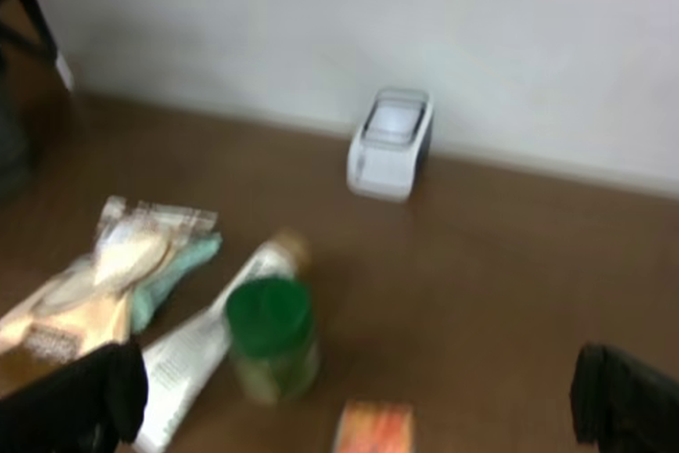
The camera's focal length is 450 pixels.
Is the orange packet located at (376,428) positioned to the left or right of the gripper in this frame?
1) left 2) right
2

The orange packet located at (376,428) is how far from the camera?
1) 59 cm 2) 17 cm 3) 32 cm
3

Say whether I should move up or down, in my camera's view, to point at the orange packet located at (376,428).
1) down 2) up
1

